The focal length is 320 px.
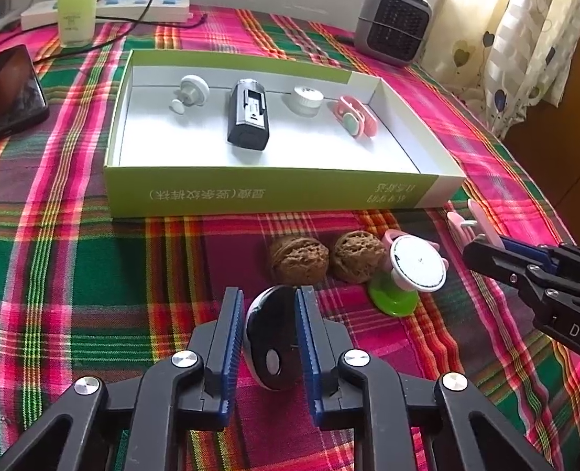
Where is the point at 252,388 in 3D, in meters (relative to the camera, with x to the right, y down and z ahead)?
(-0.015, 0.065, 0.126)

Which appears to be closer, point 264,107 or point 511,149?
point 264,107

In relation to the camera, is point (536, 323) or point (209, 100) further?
point (209, 100)

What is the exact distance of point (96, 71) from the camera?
0.755 feet

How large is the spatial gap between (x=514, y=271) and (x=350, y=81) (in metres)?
0.232

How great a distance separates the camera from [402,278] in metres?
0.148

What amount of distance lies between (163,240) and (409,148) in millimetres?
226

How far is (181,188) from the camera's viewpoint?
0.487ft

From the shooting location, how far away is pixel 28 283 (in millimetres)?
116

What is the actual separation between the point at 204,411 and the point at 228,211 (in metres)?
0.121

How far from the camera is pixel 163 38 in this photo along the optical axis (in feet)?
0.986

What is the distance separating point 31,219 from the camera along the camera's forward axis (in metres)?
0.135

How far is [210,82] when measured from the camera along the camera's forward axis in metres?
0.248

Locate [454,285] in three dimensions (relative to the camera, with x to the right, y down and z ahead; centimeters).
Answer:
(11.2, 3.5, 19.8)

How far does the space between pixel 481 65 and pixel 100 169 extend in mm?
896

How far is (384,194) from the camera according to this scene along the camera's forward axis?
0.664ft

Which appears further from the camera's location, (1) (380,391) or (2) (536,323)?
(2) (536,323)
